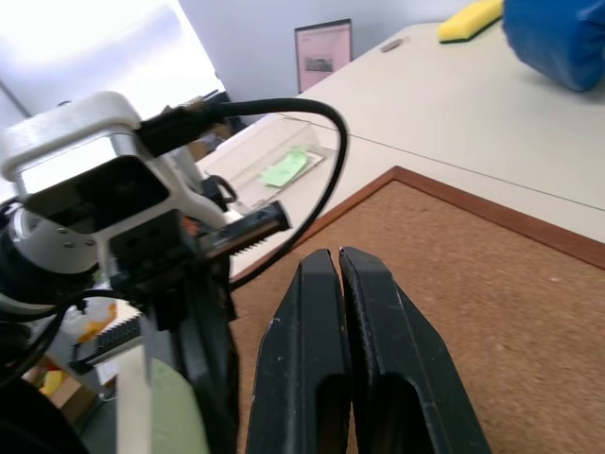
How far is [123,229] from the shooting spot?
0.513ft

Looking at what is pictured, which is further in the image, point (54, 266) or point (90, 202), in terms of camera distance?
point (54, 266)

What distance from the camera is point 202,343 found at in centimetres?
13.3

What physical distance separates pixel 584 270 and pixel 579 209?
71 mm

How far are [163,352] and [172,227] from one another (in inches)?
2.01

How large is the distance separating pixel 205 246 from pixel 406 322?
11.6 centimetres

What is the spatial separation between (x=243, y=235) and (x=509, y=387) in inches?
6.10

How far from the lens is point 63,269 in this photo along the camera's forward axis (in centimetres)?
23.4

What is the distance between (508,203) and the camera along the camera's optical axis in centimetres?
30.2

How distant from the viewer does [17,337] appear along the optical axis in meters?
0.277

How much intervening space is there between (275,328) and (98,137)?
0.093 meters

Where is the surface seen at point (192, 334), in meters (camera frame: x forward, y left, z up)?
(0.138, 0.040, -0.040)

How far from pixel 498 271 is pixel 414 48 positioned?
59.3 centimetres

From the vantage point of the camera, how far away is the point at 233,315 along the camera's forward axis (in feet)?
0.645

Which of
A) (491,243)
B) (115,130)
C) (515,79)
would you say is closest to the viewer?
(115,130)

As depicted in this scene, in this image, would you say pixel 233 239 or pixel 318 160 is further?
pixel 318 160

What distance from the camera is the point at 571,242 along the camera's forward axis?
23.5 centimetres

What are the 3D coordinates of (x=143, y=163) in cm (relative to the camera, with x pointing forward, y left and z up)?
(12.5, 5.3, 2.1)

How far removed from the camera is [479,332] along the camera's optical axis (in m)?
0.217

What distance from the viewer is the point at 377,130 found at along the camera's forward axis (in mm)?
515

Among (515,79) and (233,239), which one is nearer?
(233,239)

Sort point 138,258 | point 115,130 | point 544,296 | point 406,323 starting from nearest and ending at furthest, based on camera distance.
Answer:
point 406,323 → point 115,130 → point 138,258 → point 544,296

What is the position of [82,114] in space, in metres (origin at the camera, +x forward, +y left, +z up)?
(0.122, 0.071, 0.037)
